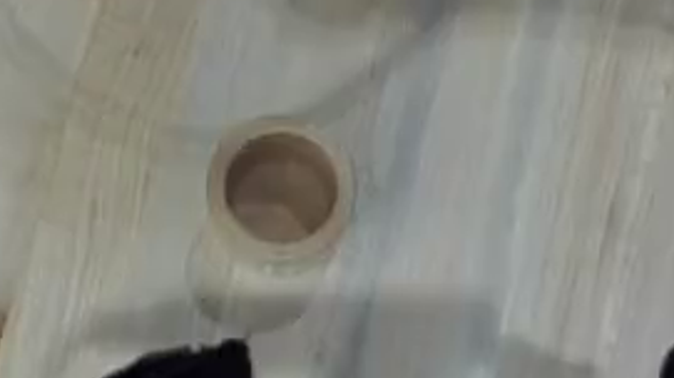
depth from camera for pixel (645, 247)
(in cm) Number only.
41.4

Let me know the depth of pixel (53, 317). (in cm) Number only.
38.8

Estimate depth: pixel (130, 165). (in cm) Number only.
40.5

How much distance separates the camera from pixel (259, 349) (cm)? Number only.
39.1

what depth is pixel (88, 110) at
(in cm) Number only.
40.9

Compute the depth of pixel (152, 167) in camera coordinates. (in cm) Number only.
40.6

